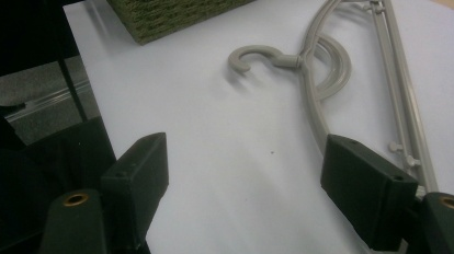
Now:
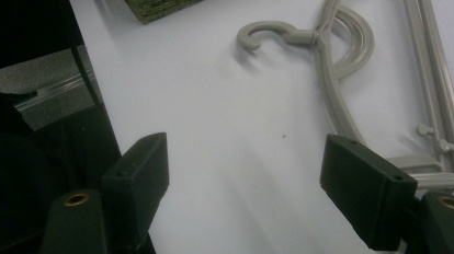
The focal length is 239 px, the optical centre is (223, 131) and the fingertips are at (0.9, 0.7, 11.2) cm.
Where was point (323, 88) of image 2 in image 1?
[306, 107]
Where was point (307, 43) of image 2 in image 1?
[292, 66]
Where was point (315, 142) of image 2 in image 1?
[300, 158]
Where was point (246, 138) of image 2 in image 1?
[237, 153]
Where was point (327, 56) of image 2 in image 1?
[310, 79]
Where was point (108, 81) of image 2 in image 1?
[105, 99]
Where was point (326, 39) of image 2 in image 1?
[309, 64]
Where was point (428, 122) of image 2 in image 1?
[397, 139]
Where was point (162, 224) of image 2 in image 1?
[160, 228]
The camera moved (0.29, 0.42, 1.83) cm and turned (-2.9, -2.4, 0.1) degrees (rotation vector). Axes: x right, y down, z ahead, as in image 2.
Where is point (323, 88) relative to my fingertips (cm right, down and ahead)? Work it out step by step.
Same point in image 1: (306, 107)
Lens distortion: small
Without the rotation = (306, 107) rotated by (2.9, 2.4, -0.1) degrees = (318, 94)
Parallax in y = 94 - 88 = 6 px, too small to triangulate
Depth ~ 22.9 cm
Right of the camera = (x - centre x) * depth / focal length = (323 - 223) * 22.9 / 239 = 9.6 cm
Down from the camera = (y - centre y) * depth / focal length = (88 - 131) * 22.9 / 239 = -4.1 cm
Offset = (right, down, depth) - fingertips = (9.6, -4.1, 22.9) - (0.9, 0.7, 11.2) = (8.7, -4.8, 11.7) cm
Between the fingers? no
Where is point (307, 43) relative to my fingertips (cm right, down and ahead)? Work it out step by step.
Same point in image 1: (292, 66)
Lens distortion: small
Without the rotation = (292, 66) rotated by (2.9, 2.4, -0.1) degrees = (304, 52)
Parallax in y = 52 - 43 = 9 px, too small to triangulate
Depth ~ 26.2 cm
Right of the camera = (x - centre x) * depth / focal length = (307 - 223) * 26.2 / 239 = 9.2 cm
Down from the camera = (y - centre y) * depth / focal length = (43 - 131) * 26.2 / 239 = -9.6 cm
Offset = (right, down, depth) - fingertips = (9.2, -9.6, 26.2) - (0.9, 0.7, 11.2) = (8.3, -10.3, 15.0) cm
Between the fingers? no
